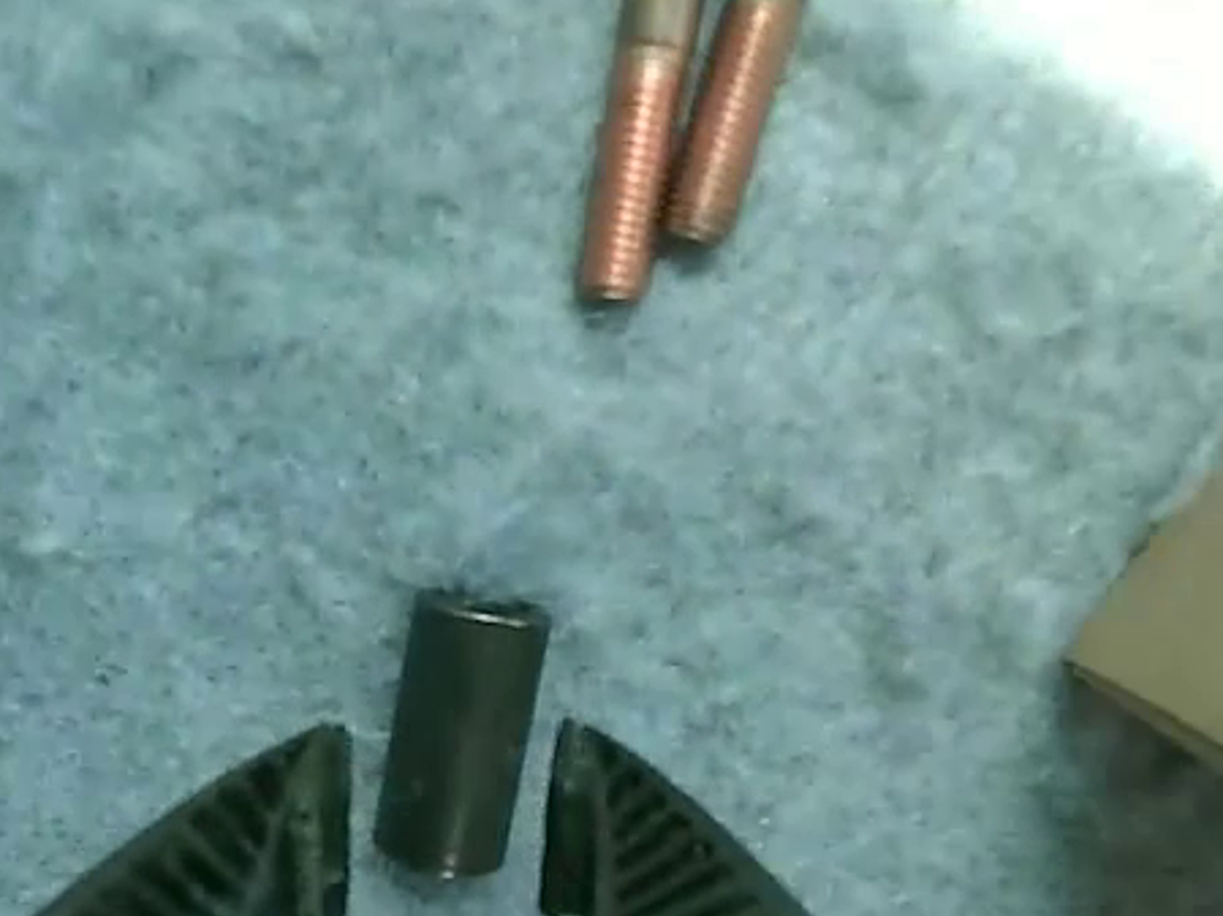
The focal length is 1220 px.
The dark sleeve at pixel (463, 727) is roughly 0.7 in across.
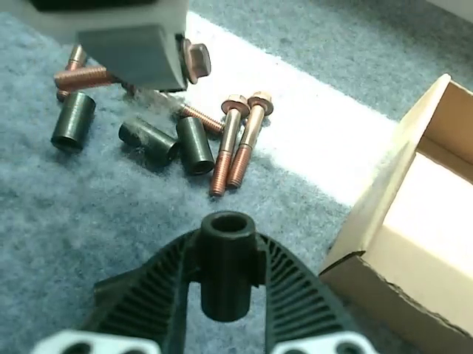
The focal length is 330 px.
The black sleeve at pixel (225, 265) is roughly 0.8 in across.
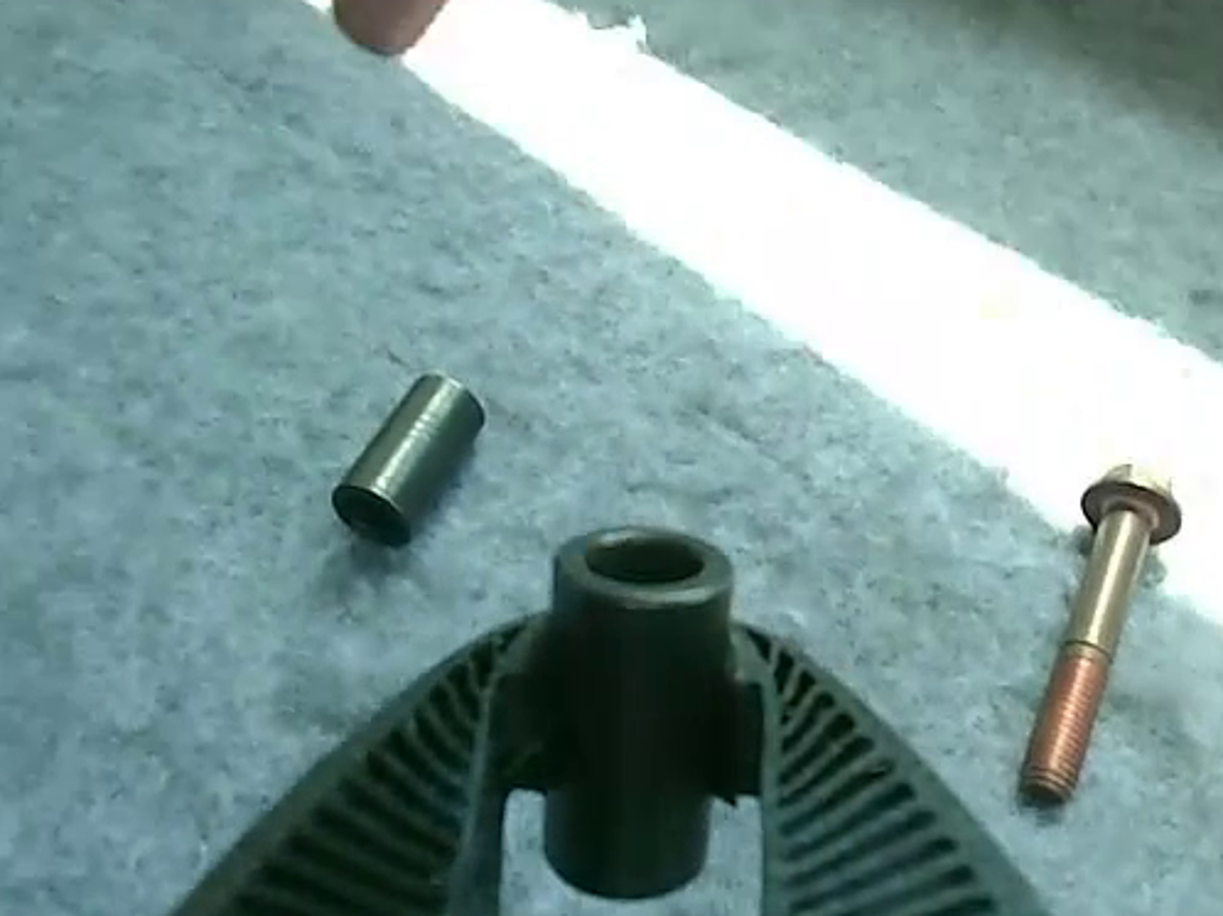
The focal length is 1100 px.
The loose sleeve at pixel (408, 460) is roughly 0.7 in across.
